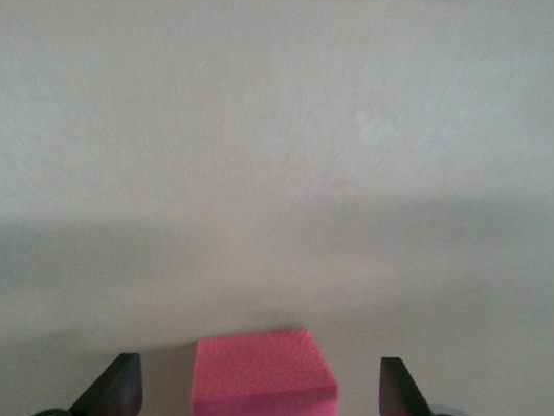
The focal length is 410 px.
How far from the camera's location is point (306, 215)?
21.3 centimetres

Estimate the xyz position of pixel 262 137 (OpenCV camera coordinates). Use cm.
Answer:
(-0.7, -3.5, 20.8)

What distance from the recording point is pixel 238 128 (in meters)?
0.206

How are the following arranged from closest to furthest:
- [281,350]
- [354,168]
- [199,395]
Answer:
[199,395] < [281,350] < [354,168]

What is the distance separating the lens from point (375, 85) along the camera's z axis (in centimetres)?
21.4

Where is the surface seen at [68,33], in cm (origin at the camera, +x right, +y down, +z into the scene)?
(-9.7, -8.1, 19.3)

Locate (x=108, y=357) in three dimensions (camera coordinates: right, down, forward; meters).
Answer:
(-0.086, 0.076, 0.204)

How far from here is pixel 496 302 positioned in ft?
0.761

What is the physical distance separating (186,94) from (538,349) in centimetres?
25.0

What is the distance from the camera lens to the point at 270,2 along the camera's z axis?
20.4 centimetres

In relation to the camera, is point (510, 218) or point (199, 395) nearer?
point (199, 395)

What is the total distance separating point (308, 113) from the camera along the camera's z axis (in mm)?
210

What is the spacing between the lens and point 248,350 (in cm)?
19.3

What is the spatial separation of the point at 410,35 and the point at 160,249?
17.1 cm

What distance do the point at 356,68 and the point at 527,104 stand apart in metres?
0.102

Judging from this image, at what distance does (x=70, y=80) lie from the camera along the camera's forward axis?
0.194 m

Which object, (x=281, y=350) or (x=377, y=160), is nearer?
(x=281, y=350)

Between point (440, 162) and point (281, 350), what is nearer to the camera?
point (281, 350)

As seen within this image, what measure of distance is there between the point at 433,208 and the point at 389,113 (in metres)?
0.057

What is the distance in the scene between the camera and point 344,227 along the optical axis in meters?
0.216

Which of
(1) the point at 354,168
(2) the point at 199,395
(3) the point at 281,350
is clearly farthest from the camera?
(1) the point at 354,168

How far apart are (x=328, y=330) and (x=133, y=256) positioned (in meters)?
0.110

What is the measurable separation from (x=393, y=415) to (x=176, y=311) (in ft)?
0.395
